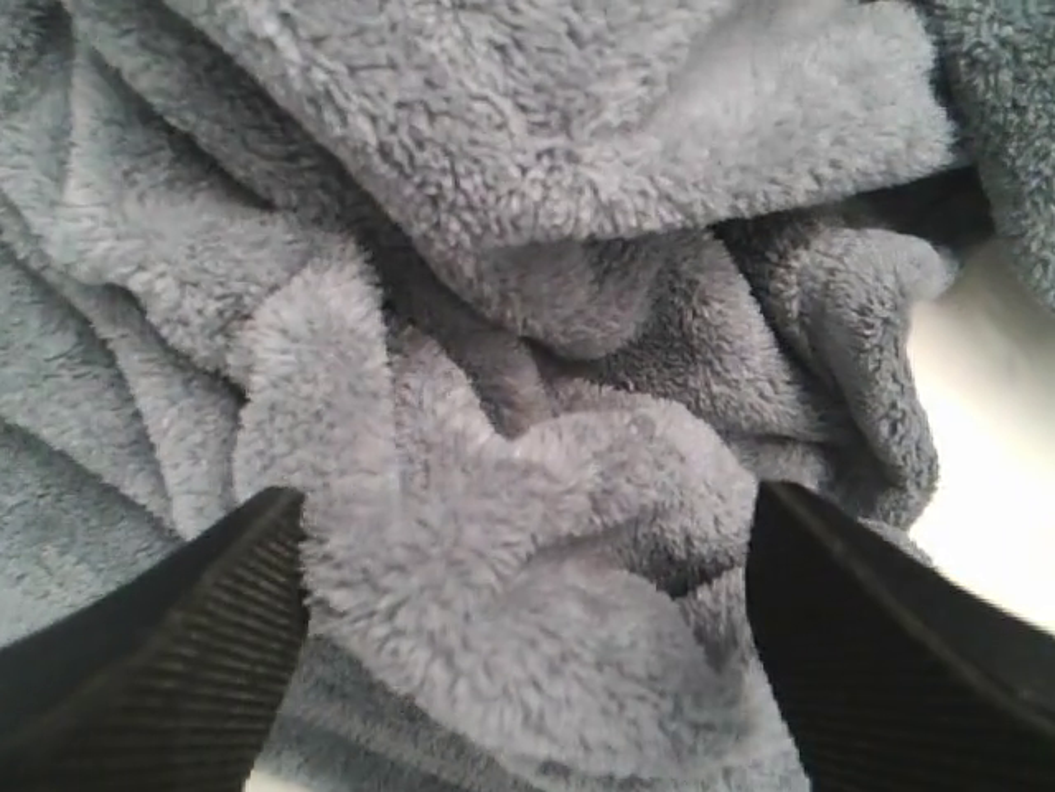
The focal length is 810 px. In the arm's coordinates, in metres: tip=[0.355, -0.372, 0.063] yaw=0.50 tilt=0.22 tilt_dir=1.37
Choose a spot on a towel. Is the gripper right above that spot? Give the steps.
Towel: at (546, 329)
Spot straight below the gripper: (535, 576)
Error right in the image ≈ 0.009 m
Error up in the image ≈ 0.031 m
Image right, in the arm's axes = (cos(yaw), sin(yaw)) = (cos(0.50), sin(0.50)) = (0.878, 0.479)
Image up, in the arm's axes = (-sin(yaw), cos(yaw)) = (-0.479, 0.878)
Move = error right × image right + error up × image up = 0.009 × (0.878, 0.479) + 0.031 × (-0.479, 0.878) = (-0.007, 0.032) m
Goal = tip + move = (0.355, -0.372) + (-0.007, 0.032) = (0.348, -0.340) m
Distance to move = √((-0.007)² + 0.032²) = 0.033 m
Lined up (within 0.02 m)? 0.033 ≥ 0.02, so no
